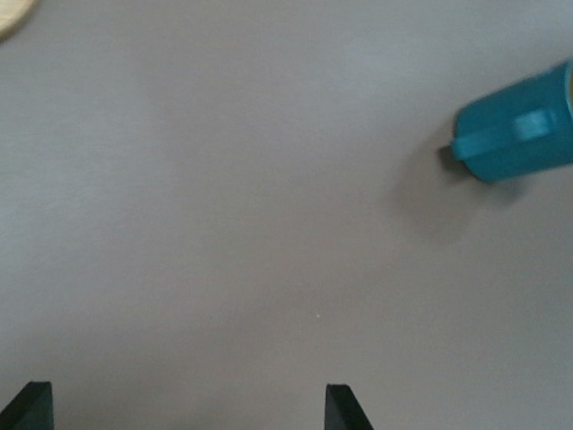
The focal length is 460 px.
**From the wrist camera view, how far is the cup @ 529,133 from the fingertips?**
Distance is 317mm.

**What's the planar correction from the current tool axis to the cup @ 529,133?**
It's 236mm right and 109mm up.

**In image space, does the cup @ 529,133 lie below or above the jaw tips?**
In the shot, the cup @ 529,133 is above the jaw tips.

